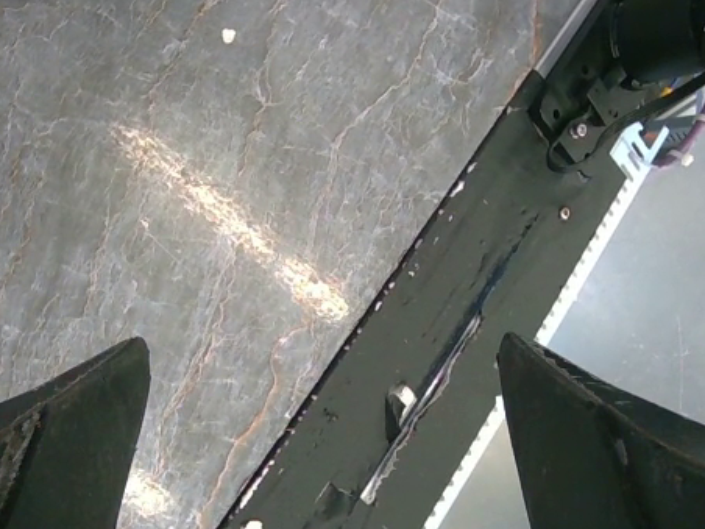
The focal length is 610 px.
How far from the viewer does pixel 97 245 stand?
0.27 meters

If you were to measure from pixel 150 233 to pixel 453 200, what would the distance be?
0.18 meters

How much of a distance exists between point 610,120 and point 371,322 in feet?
0.71

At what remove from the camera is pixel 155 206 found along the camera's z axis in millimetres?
281

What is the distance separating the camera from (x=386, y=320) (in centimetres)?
35.0

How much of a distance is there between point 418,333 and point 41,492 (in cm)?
28.4

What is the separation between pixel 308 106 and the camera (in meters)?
0.32

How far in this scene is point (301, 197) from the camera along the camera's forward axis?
0.32 meters

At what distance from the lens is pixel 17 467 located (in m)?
0.09

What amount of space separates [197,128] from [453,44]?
16.4 centimetres

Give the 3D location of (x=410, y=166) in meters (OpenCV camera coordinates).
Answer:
(0.033, -0.056, 0.352)

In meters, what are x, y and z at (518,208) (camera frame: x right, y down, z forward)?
(0.105, -0.036, 0.393)

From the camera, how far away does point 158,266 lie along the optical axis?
11.18 inches

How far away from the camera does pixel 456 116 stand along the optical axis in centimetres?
36.6

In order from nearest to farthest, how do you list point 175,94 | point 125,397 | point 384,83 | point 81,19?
point 125,397 → point 81,19 → point 175,94 → point 384,83

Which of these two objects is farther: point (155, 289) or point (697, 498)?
point (155, 289)

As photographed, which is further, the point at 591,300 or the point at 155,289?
the point at 591,300

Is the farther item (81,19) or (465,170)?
(465,170)

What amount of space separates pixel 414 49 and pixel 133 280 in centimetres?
19.9

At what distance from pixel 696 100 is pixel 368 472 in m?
0.37

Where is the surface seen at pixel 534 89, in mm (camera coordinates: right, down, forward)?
(116, -111, 395)

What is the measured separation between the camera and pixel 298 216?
318mm

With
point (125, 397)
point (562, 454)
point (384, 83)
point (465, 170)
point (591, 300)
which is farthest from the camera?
point (591, 300)
